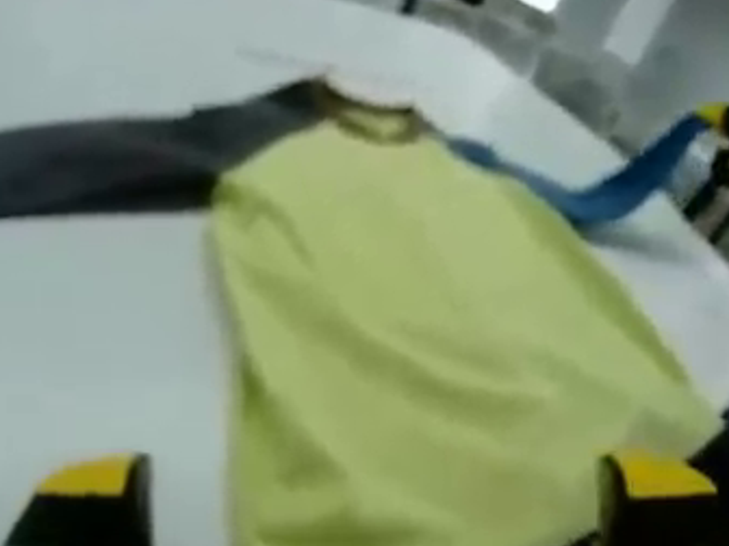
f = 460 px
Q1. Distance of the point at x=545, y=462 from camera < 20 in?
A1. Yes

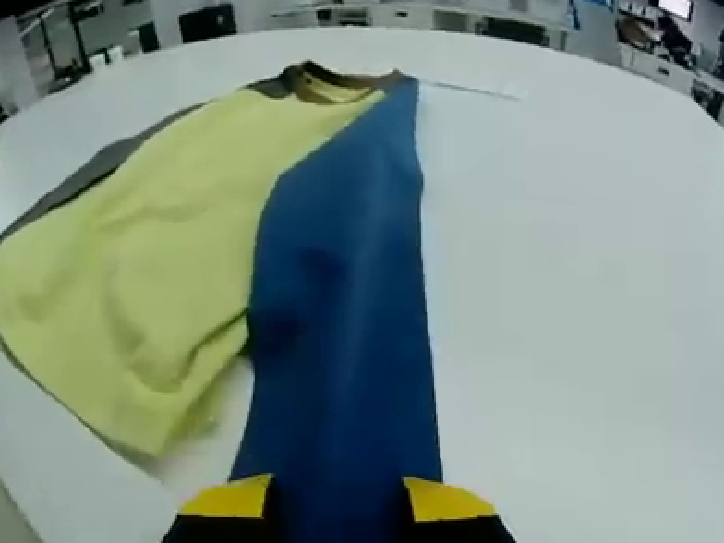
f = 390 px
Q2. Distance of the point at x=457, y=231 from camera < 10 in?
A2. Yes

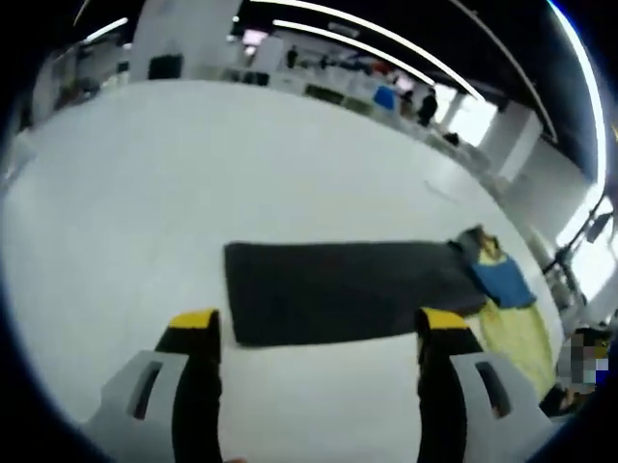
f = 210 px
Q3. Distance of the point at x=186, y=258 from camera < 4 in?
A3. No

